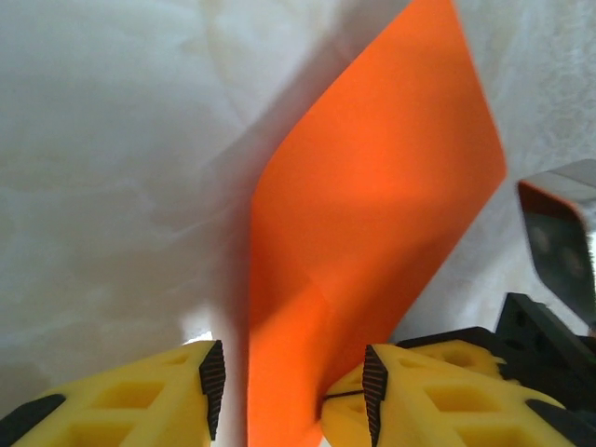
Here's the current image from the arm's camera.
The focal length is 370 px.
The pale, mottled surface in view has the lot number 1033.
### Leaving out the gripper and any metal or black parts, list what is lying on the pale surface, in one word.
Paper

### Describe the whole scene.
A bright orange sheet, which looks like paper, lies on a pale, glossy, mottled surface. Two yellow gripper fingers with black tips reach in from the bottom of the view. A shiny metallic object and some black parts are at the right edge.

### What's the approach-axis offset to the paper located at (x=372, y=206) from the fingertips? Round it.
approx. 6 cm

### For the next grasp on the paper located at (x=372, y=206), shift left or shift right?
right

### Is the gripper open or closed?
The gripper is open.

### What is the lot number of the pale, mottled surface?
Its lot number is 1033.

